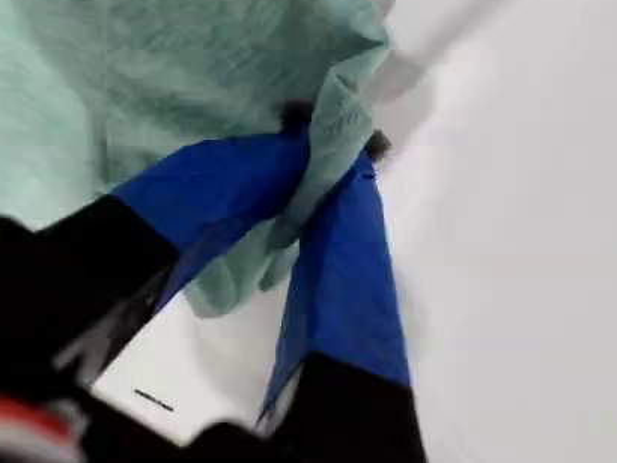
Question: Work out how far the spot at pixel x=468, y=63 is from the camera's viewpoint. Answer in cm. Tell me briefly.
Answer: Measured from the camera, the spot at pixel x=468, y=63 is 18.7 centimeters away.

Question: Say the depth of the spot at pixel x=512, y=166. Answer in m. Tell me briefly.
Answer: From the lens, the spot at pixel x=512, y=166 is about 0.204 meters away.

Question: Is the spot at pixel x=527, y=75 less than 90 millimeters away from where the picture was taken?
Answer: No

